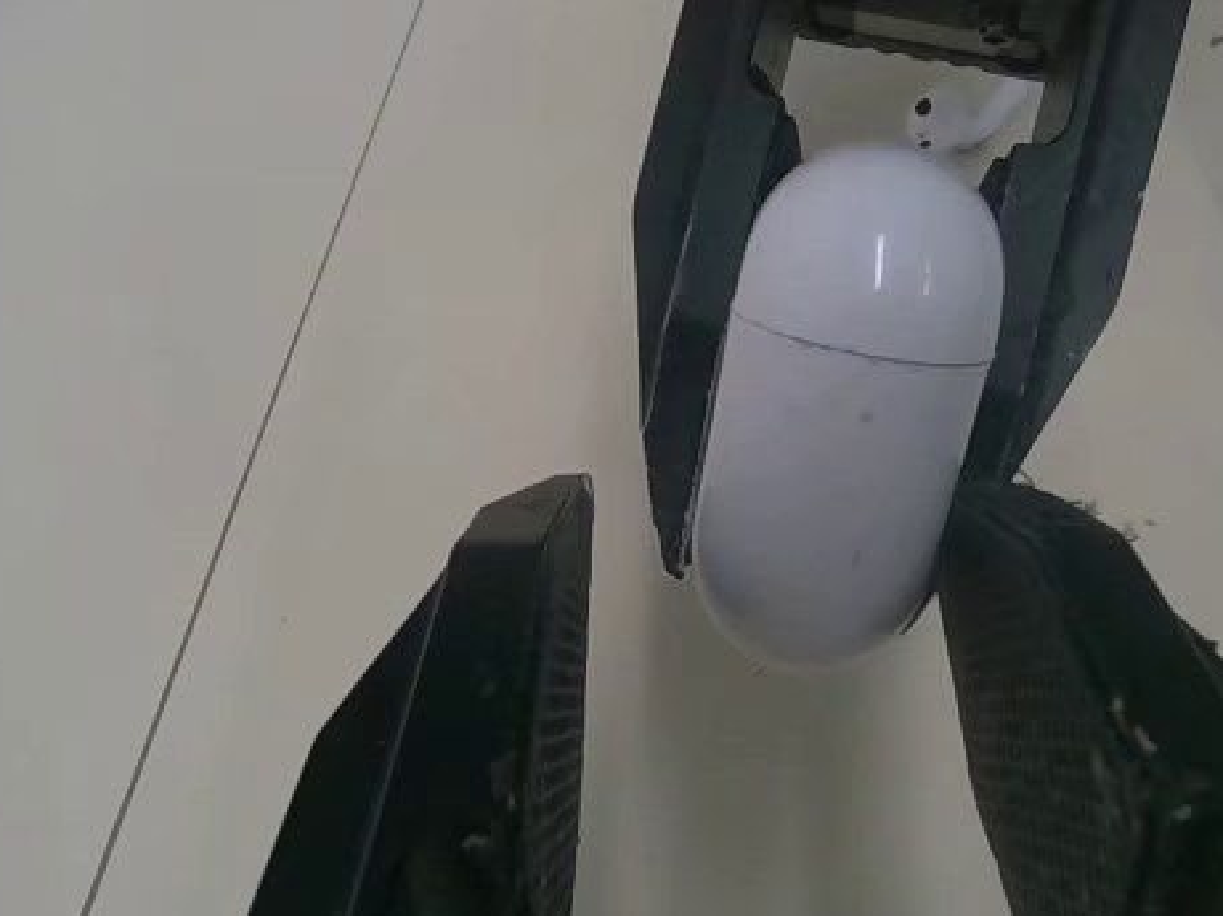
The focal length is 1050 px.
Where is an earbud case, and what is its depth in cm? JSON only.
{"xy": [844, 410], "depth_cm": 8.0}
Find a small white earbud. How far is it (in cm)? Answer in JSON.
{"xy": [961, 110], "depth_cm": 25.3}
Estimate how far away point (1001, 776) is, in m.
0.079
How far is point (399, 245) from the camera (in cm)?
28.1
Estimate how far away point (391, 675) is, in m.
0.068
